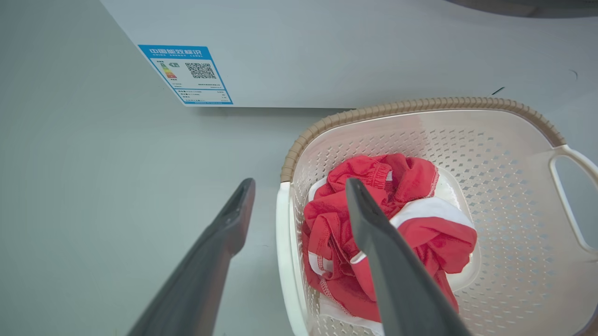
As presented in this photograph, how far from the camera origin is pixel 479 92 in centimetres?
31.0

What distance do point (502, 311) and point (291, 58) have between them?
0.365 metres

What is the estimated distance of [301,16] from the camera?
0.201 metres

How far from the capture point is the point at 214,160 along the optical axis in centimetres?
35.3

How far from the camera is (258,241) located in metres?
0.327

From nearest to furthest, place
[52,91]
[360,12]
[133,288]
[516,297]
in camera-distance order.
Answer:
1. [360,12]
2. [516,297]
3. [133,288]
4. [52,91]

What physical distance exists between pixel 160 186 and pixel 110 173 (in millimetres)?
82

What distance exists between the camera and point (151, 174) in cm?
34.0

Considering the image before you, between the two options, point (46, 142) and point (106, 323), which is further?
point (46, 142)

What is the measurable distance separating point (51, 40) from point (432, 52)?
631mm

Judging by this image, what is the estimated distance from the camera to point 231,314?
11.63 inches

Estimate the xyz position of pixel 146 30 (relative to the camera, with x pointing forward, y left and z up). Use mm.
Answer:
(213, 149, 145)

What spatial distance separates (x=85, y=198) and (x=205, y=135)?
0.643ft

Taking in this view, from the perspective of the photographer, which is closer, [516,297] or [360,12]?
[360,12]

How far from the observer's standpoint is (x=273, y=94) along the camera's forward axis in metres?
0.315

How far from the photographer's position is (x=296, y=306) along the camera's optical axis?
17.5cm

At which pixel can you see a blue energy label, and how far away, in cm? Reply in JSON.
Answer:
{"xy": [187, 74], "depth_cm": 27.4}

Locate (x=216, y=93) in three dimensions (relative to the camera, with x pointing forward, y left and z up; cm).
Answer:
(31.0, 11.4, 11.8)
